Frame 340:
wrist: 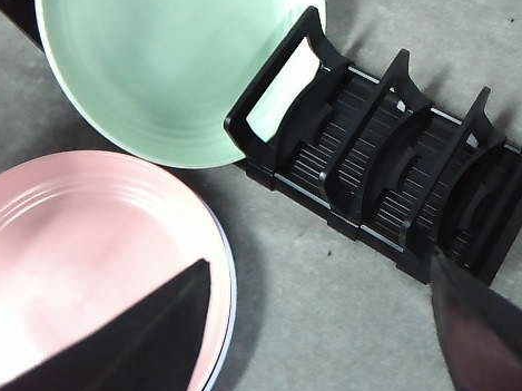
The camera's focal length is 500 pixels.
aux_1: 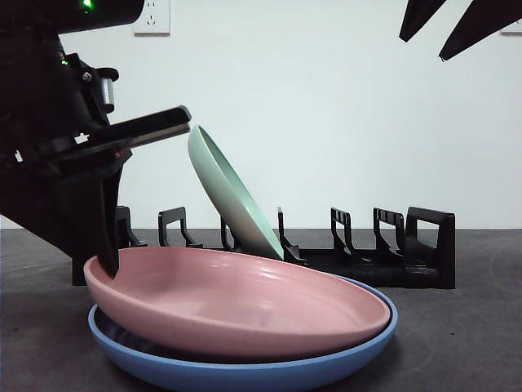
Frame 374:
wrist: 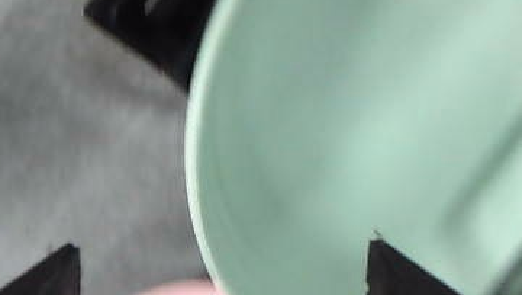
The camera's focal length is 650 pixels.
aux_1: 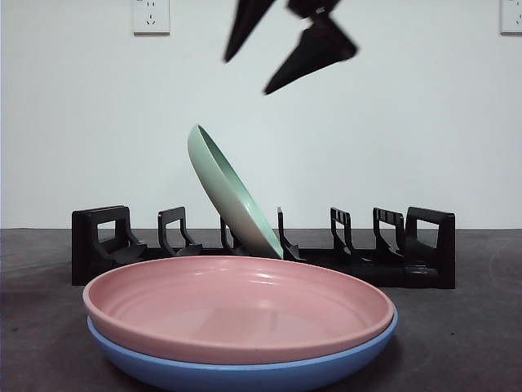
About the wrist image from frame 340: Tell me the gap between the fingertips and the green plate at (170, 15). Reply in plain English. Looks like 260 millimeters.
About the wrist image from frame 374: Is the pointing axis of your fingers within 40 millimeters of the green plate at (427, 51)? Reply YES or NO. NO.
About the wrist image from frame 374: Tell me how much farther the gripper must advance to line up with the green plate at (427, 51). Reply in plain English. Close to 134 millimeters.
